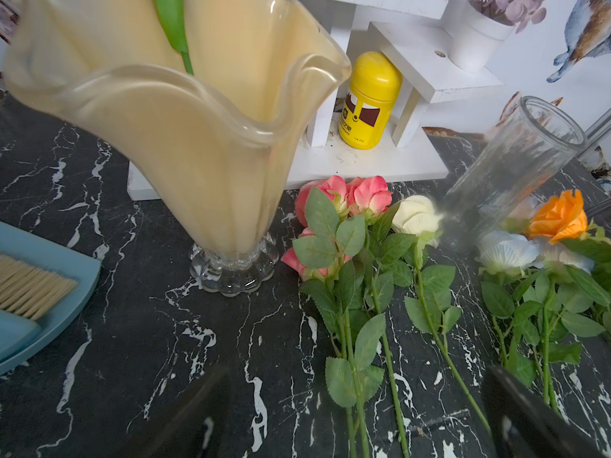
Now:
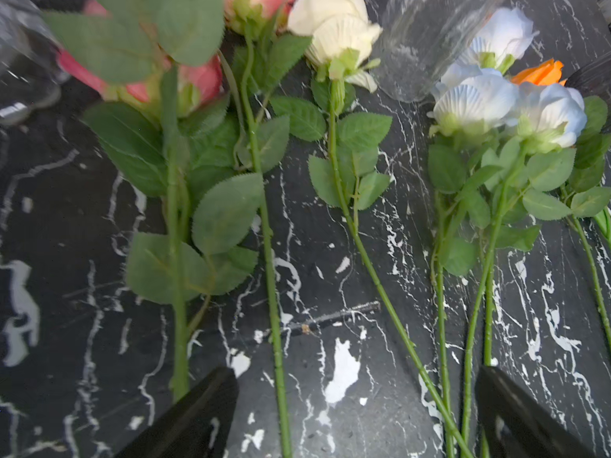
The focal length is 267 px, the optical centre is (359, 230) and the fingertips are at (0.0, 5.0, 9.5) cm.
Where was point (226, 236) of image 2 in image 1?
[365, 357]
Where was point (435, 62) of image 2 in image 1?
[479, 231]
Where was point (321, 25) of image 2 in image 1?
[409, 219]
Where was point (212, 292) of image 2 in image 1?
[361, 399]
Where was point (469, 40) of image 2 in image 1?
[501, 220]
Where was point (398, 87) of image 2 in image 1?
[453, 243]
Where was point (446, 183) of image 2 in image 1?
[500, 311]
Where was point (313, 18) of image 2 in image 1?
[403, 215]
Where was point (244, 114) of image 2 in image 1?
[368, 274]
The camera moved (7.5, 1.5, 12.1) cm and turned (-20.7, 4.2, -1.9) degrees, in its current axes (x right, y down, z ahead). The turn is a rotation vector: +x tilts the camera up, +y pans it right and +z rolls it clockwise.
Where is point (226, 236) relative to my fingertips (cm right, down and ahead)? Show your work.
In image 1: (365, 357)
Lens distortion: small
Without the rotation = (365, 357) rotated by (20.7, -4.2, 1.9) degrees = (343, 252)
Parallax in x = 343 - 226 = 117 px
Pixels from centre = 343 - 359 = -16 px
Depth = (focal length · move right - pixels from centre · move ahead) / parallax = (267 · 7.5 - (-16) · 12.1) / 117 = (2002.5 - (-193.6)) / 117 = 2196.1 / 117 = 18.8 cm
Right of the camera = (x - centre x) · depth / focal length = (226 - 359) · 18.8 / 267 = -9.4 cm
Down from the camera = (y - centre y) · depth / focal length = (236 - 230) · 18.8 / 267 = 0.4 cm
From the fingertips = (right, down, depth) - fingertips = (-9.4, 0.4, 18.8) - (0.0, 5.0, 9.5) = (-9.4, -4.6, 9.3) cm
If I closed now, would that point be between the fingertips? no
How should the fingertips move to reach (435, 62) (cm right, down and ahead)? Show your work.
In image 1: (479, 231)
Lens distortion: small, but non-square pixels can throw off triangulation
Depth ≈ 24.0 cm
Right of the camera ≈ 6.9 cm
Down from the camera ≈ -14.2 cm
From the fingertips = (right, down, depth) - fingertips = (6.9, -14.2, 24.0) - (0.0, 5.0, 9.5) = (6.9, -19.2, 14.5) cm
If I closed now, would that point be between the fingertips? no
